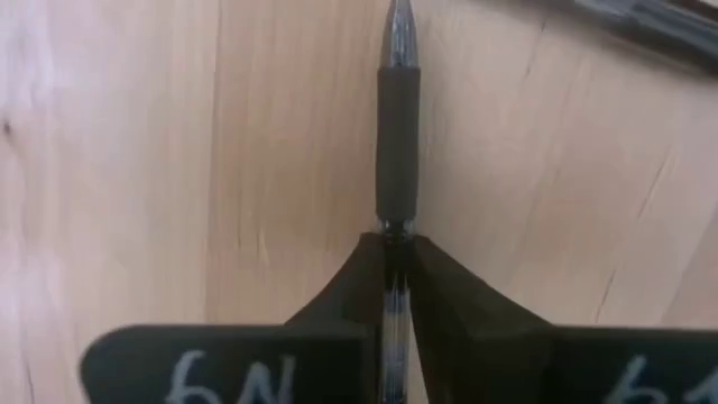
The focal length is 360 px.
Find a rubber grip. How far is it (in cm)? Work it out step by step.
Pixel: (399, 79)
Opposite edges: (395, 221), (399, 68)
Size in the image = sqrt((399 - 395)**2 + (221 - 68)**2) = 153 px
Physical size ~ 3.4 cm
Distance = focal length * physical size / size in the image = 360 * 3.4 / 153 = 8.0 cm
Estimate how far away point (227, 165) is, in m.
0.091
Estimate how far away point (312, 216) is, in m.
0.093
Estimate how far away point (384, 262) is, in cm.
9.0
